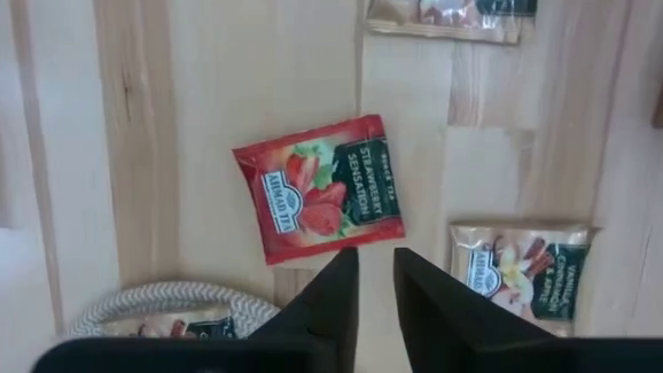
> How far is the woven mat at (169, 307) from me, looking through this camera?
0.21 m.
> Depth reading at the red tea sachet at (321, 203)?
0.19 m.
> For this image, determine the depth of pixel (182, 321).
0.20 m.
> Are the camera and the pale sachet at (521, 272) separated by more than 0.3 m?
No.
> Estimate the distance between the camera and pixel (491, 265).
0.19 m.
